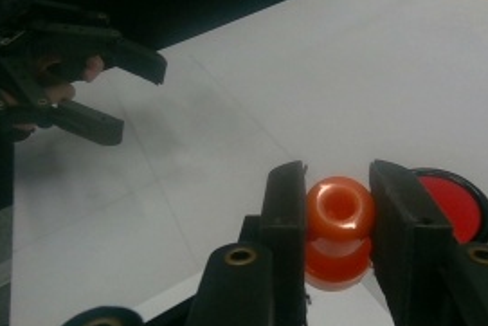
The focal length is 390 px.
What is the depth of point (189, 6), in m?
0.54
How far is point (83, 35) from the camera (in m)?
0.29
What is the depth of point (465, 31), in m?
0.38
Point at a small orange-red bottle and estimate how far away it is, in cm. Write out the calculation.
Location: (339, 202)
Endpoints: (340, 177), (340, 289)
Span in pixels = 289 - 177 = 112 px
True span ≈ 2.8 cm
Depth = focal length · true span / span in pixels = 390 · 2.8 / 112 = 9.8 cm
